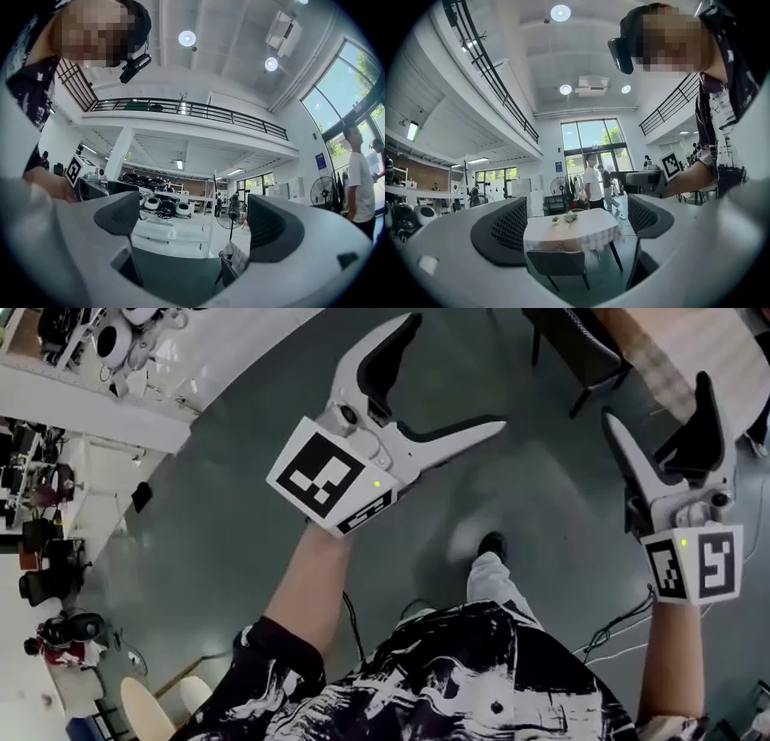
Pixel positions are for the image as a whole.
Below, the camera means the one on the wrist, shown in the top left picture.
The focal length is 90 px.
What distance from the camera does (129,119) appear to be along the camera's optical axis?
6.890 ft

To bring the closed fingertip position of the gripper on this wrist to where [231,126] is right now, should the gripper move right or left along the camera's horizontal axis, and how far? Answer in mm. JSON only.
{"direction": "right", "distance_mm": 1045}

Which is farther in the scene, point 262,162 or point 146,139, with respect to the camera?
point 262,162

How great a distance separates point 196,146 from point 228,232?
3.75 metres

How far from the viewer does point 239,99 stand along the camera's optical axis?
361.7cm

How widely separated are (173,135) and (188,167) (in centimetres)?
309.6

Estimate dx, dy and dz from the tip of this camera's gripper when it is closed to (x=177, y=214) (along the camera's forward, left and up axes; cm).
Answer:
(137.9, 24.4, -111.8)

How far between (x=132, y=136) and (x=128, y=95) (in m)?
3.45

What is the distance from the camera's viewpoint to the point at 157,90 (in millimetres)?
3648

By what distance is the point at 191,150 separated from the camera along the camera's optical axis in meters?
3.36

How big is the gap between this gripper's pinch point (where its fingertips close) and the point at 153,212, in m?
1.83

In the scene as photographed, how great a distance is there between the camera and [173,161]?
14.631 ft

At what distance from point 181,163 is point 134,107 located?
288.7cm

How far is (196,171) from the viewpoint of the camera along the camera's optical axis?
213.06 inches

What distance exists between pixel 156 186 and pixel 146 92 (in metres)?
4.30

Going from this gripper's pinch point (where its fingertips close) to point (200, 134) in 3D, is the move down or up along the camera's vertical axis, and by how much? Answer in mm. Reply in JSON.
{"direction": "up", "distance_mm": 442}

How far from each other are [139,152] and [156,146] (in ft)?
3.57

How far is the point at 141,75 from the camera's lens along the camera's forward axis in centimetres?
321.3

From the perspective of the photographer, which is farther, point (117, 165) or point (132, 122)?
point (132, 122)

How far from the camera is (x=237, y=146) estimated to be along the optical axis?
7.405 feet

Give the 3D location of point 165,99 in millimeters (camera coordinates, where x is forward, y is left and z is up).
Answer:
(2800, 892, 1778)

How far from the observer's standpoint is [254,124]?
2.87 metres

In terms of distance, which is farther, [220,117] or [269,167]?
[269,167]

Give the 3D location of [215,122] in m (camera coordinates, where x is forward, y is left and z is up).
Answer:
(2.204, -0.634, 0.740)

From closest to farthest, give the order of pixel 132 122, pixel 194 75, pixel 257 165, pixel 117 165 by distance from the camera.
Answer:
pixel 117 165 → pixel 132 122 → pixel 194 75 → pixel 257 165

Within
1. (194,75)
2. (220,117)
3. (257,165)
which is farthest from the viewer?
(257,165)

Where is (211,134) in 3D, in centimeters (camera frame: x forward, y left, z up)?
(215.2, -50.3, 41.6)
